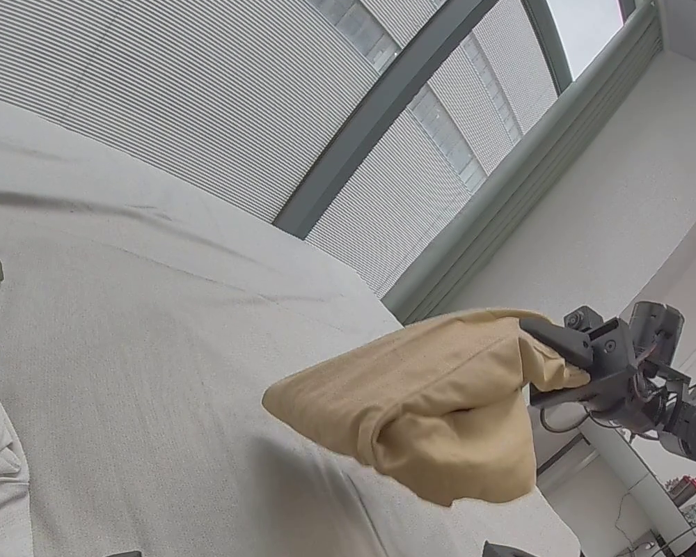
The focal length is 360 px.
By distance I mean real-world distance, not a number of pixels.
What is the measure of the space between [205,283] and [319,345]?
23.9cm

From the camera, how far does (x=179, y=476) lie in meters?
0.243

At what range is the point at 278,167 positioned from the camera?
1.432m

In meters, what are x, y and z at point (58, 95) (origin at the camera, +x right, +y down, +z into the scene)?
(-0.804, -0.594, 0.841)

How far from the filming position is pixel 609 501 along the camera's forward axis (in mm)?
1796

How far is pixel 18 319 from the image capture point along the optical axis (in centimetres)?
24.9

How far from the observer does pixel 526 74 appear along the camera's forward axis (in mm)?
1712

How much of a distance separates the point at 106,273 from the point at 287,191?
1.166 m

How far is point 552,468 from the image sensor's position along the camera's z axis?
2037 mm

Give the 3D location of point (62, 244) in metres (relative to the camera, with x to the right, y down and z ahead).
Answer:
(-0.356, -0.064, 0.384)

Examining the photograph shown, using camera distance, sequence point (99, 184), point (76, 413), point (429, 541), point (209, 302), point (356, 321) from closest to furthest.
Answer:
point (76, 413) < point (429, 541) < point (209, 302) < point (99, 184) < point (356, 321)

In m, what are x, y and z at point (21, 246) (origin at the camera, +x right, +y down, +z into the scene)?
(-0.369, -0.060, 0.325)

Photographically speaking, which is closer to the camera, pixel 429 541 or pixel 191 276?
pixel 429 541

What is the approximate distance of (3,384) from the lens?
0.191m

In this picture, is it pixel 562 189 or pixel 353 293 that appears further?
pixel 562 189

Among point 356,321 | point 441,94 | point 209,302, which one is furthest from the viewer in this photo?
point 441,94

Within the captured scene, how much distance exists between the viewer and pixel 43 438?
0.602ft

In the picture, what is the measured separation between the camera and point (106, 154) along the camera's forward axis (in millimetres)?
801

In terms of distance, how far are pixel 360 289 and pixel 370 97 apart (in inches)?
30.73

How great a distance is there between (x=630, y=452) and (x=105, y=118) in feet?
9.494

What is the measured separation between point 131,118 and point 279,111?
518mm

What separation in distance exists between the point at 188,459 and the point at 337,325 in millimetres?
590

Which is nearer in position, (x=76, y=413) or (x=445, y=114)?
(x=76, y=413)
